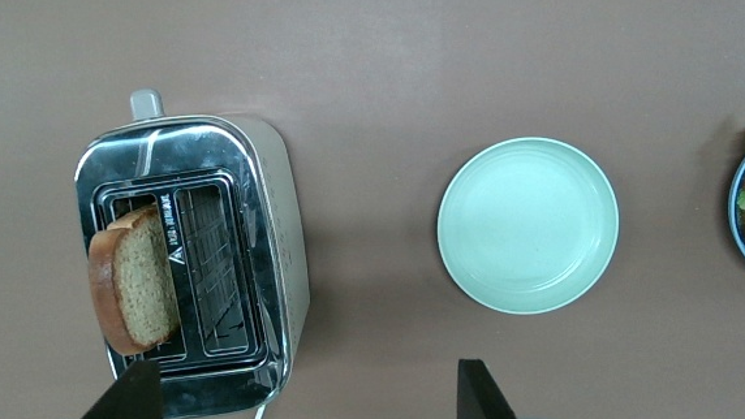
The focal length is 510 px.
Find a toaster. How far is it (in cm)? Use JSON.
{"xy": [215, 175], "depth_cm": 39.3}
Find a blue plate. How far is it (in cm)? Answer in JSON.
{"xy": [736, 188], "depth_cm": 54.7}
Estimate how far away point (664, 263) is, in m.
0.57
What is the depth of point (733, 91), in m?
0.55
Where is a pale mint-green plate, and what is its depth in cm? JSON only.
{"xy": [528, 220], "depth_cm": 56.7}
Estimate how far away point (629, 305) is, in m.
0.58
